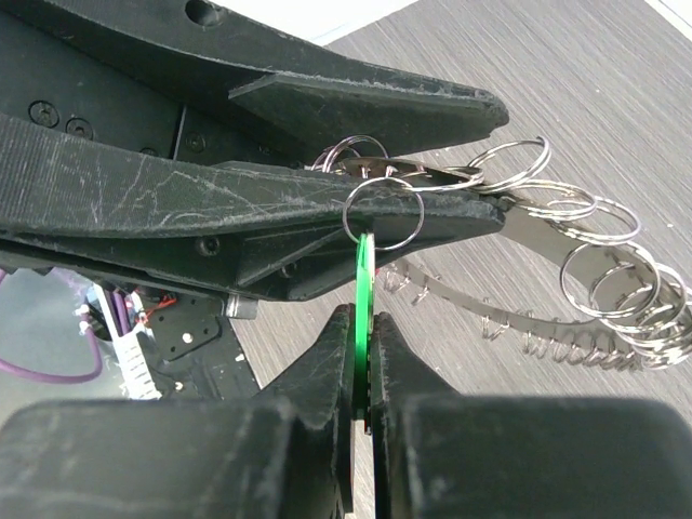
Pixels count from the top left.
I want the one farther from the camera, the surface at column 682, row 103 or the surface at column 321, row 230.
the surface at column 682, row 103
camera to the surface at column 453, row 237 distance pls
(in centimetres)
12.7 cm
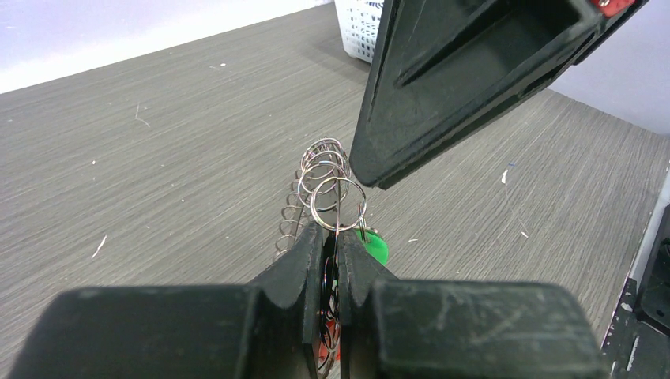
I want the one farther from the camera, the surface at column 468, row 103 or the surface at column 283, row 51.
the surface at column 283, row 51
camera to the surface at column 615, row 149 distance pls
(in centimetres)
48.4 cm
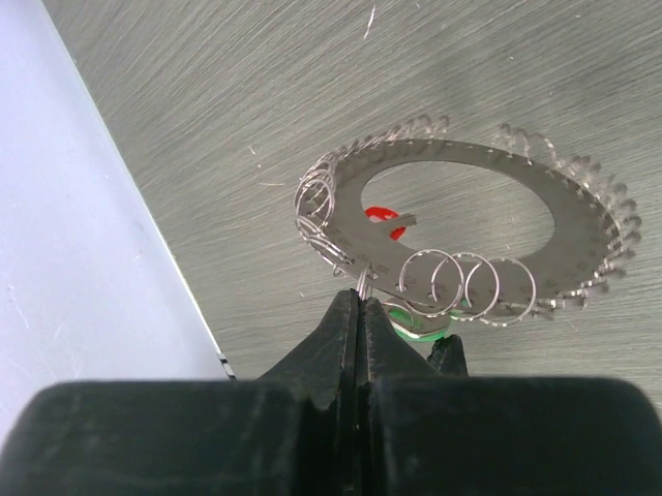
I want the one farther from the camera, the surface at column 477, row 125 or the surface at column 337, row 106.
the surface at column 337, row 106
camera to the surface at column 86, row 196 distance pls
(in centimetres)
66.1 cm
